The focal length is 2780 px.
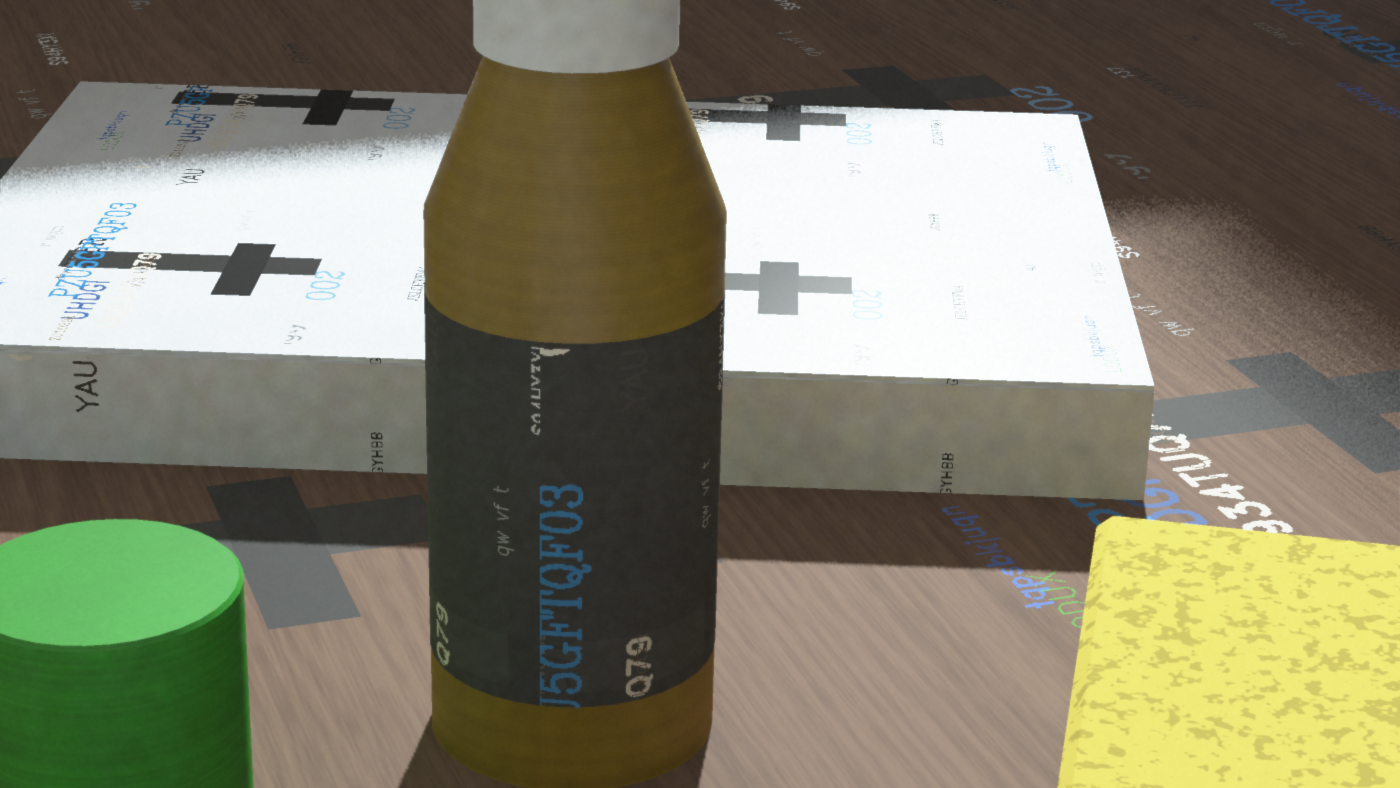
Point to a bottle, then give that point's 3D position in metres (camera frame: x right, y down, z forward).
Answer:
(573, 402), at (-0.018, 0.001, 0.405)

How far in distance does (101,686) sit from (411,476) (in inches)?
6.31

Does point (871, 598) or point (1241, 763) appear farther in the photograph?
point (871, 598)

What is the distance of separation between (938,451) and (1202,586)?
0.392 ft

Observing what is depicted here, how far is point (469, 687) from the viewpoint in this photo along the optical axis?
431mm

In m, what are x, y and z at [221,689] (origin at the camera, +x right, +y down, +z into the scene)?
(-0.067, 0.041, 0.390)

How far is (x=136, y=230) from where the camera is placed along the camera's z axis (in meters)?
0.587

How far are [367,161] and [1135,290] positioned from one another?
17.7 cm

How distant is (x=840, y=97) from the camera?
76.2cm

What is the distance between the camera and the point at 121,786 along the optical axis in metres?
0.385

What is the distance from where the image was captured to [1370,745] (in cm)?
37.4

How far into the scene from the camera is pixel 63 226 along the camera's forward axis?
1.930 ft

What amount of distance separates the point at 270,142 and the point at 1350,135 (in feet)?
0.951

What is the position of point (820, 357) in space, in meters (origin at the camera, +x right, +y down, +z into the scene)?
(0.023, -0.007, 0.532)

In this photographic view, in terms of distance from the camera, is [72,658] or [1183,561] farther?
[1183,561]

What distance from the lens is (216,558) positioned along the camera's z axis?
0.400 metres

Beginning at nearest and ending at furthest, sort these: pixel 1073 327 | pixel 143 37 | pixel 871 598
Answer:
pixel 871 598 < pixel 1073 327 < pixel 143 37

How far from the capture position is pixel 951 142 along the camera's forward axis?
0.653 meters
